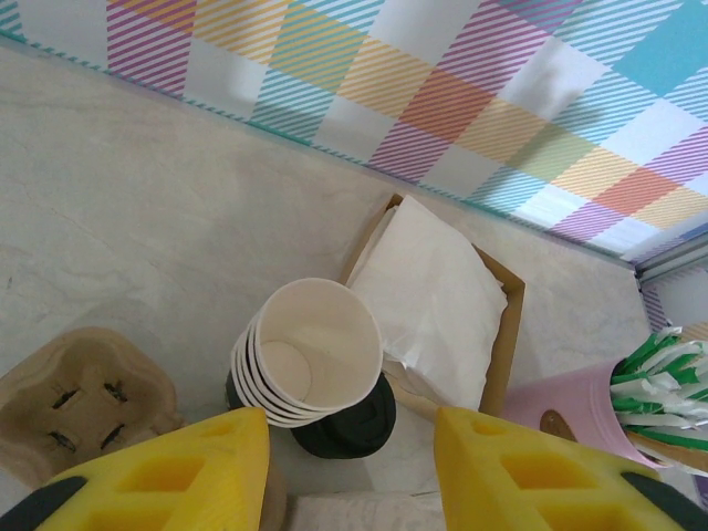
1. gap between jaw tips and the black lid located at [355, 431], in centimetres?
roughly 30.3cm
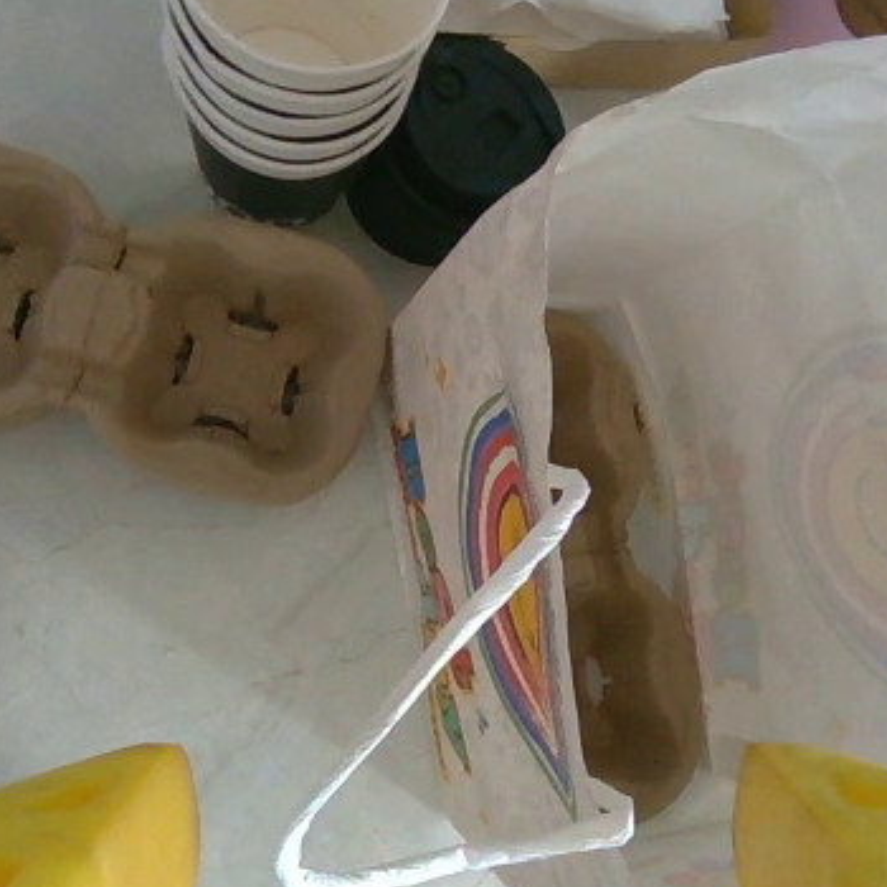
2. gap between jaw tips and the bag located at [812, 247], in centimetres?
roughly 26.1cm
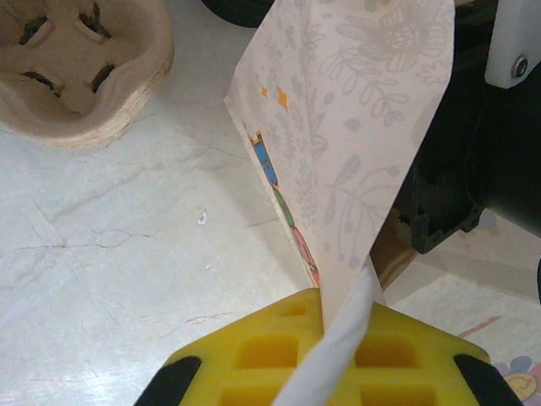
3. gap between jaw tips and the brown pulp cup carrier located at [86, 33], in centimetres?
roughly 24.2cm
